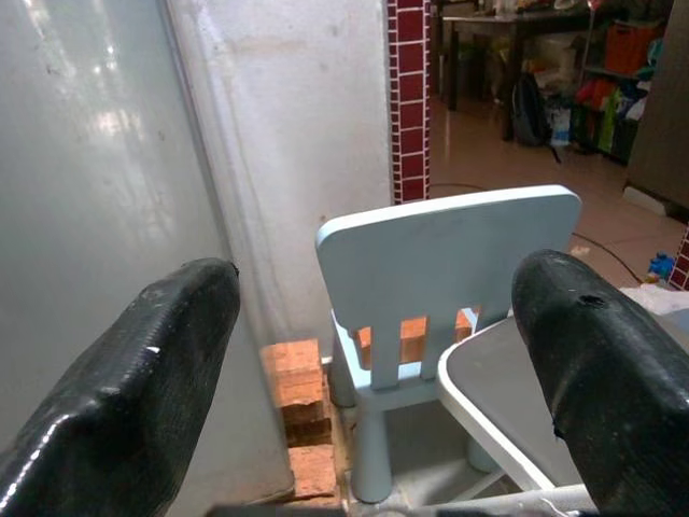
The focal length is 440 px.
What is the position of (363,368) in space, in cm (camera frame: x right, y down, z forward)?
(3.2, 21.0, 82.3)

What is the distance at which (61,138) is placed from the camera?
385 mm

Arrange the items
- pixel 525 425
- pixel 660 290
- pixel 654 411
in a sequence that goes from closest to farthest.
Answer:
pixel 654 411, pixel 525 425, pixel 660 290

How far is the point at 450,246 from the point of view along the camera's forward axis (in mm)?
597

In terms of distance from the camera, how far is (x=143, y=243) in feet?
1.465

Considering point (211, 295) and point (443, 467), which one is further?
point (443, 467)

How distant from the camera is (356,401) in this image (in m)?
0.812

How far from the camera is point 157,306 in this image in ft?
0.234

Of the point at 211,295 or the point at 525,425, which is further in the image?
the point at 525,425

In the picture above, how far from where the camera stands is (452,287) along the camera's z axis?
2.124ft

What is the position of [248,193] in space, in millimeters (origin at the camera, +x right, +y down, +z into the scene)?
(-202, -133, 900)

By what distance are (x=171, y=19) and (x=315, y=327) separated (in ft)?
2.655

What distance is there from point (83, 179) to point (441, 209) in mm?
399

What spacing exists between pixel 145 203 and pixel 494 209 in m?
0.421

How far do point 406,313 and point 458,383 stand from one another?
125mm

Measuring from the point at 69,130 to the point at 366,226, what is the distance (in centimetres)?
32.5

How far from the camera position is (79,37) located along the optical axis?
1.165 ft

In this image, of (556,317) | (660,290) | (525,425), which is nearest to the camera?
(556,317)

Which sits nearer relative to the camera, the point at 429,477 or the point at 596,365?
the point at 596,365

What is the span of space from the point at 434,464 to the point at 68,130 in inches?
35.56

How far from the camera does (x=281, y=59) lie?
2.592 ft

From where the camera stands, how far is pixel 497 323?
2.281 ft

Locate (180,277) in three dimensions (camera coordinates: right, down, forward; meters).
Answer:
(-0.031, 0.004, 0.083)
